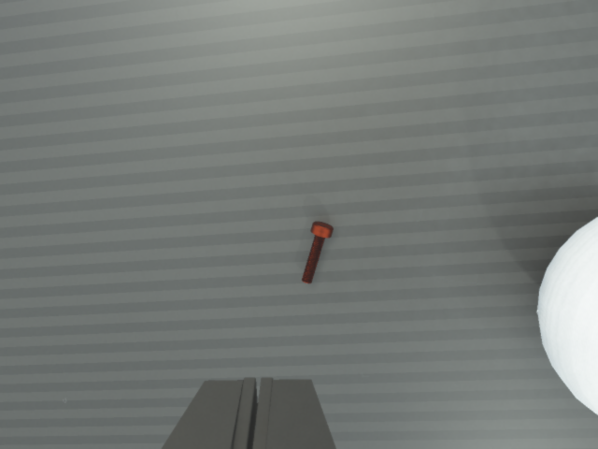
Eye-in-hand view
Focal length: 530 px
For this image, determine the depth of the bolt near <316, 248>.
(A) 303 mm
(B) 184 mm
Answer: B
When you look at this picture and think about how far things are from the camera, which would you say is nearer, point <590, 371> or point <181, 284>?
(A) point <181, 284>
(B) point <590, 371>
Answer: B
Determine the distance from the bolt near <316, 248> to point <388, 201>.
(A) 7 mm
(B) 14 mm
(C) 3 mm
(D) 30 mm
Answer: D
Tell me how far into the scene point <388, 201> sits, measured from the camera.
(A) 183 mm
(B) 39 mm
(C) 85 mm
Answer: A
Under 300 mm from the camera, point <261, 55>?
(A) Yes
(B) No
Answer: A
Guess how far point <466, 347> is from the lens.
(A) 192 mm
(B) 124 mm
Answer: A
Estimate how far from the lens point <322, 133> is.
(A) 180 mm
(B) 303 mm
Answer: A
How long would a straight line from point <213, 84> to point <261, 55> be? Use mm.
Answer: 19 mm
